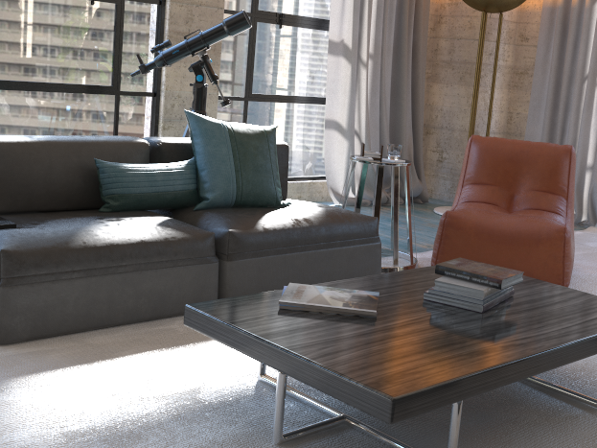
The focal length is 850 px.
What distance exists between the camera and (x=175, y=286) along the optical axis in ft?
11.8

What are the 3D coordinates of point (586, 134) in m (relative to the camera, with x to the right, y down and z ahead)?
(2.35, -0.72, 6.81)

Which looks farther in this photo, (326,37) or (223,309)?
(326,37)

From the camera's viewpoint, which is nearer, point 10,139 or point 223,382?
point 223,382

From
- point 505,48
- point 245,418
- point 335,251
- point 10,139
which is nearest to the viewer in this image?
point 245,418

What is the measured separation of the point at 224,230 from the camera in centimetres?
378

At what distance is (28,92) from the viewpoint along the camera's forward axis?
529cm

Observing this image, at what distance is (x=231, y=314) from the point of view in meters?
2.68

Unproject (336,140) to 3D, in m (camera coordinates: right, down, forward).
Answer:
(0.31, -0.68, 6.85)

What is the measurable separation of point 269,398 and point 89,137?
1716 mm

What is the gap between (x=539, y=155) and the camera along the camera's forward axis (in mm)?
5155

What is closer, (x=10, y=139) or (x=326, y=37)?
(x=10, y=139)

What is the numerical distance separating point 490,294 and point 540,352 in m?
0.44

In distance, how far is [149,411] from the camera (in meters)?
2.68

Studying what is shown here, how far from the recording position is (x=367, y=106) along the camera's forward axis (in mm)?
6807

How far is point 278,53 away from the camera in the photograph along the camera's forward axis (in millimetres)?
6538

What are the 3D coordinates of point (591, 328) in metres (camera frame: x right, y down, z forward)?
(0.98, 0.35, 2.83)

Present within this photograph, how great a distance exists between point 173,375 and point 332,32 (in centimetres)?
422

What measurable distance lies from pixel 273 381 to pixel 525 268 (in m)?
2.19

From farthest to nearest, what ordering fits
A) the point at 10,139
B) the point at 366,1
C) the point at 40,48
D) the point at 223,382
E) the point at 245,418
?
the point at 366,1
the point at 40,48
the point at 10,139
the point at 223,382
the point at 245,418

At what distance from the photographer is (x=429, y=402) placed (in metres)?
2.20

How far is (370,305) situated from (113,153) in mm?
1693

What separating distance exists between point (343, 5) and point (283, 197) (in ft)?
8.48
